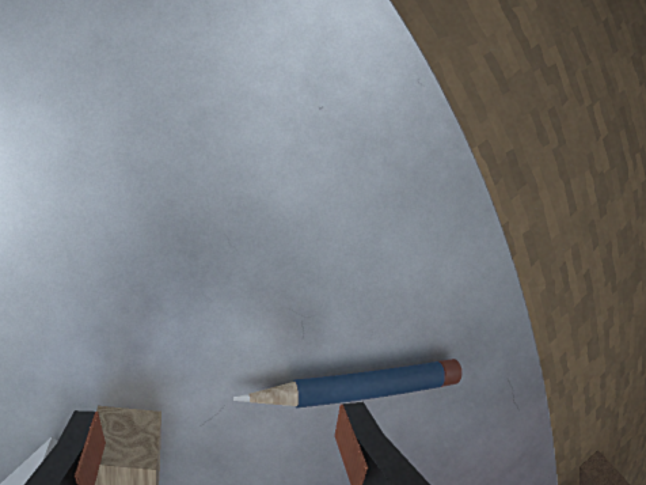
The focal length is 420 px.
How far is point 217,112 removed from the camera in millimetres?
150

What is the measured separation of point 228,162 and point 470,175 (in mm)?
109

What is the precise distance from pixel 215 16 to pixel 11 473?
256mm

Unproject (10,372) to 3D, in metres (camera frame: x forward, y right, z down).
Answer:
(0.152, -0.143, 0.061)

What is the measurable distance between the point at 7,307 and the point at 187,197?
95 mm

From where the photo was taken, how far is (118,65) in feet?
0.440

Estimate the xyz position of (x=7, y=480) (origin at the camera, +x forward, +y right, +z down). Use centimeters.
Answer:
(16.2, -16.9, 13.5)

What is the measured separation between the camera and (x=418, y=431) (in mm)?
229

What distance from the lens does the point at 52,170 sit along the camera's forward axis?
13.7 centimetres

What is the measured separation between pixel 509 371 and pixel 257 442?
6.08 inches

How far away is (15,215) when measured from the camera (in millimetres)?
136

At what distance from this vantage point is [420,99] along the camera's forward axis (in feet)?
0.563

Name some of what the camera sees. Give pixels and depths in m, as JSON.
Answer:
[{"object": "marker", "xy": [360, 385], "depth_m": 0.190}, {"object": "block", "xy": [128, 468], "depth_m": 0.140}]

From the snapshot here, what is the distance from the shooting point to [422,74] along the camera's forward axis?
0.169 m

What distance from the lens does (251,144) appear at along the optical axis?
0.157 m
